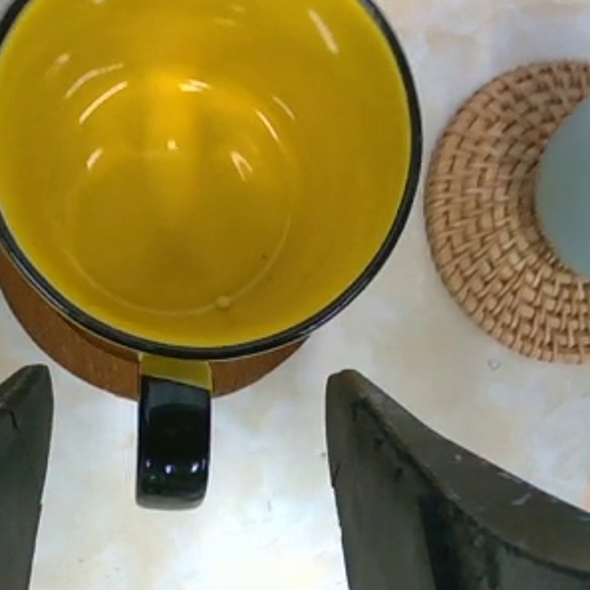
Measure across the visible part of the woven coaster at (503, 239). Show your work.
Physical size ≈ 9.6 cm
Edges: (500, 74), (564, 363)
Size in pixels = √((564 - 500)² + (363 - 74)²) = 296 px
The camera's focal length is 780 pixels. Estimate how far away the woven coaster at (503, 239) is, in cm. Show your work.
Depth = focal length · physical size / size in pixels = 780 · 9.6 / 296 = 25.3 cm
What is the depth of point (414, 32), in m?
0.25
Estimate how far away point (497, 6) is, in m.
0.26
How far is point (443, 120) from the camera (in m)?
0.25
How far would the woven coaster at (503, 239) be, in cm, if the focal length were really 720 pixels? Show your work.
Depth = focal length · physical size / size in pixels = 720 · 9.6 / 296 = 23.4 cm
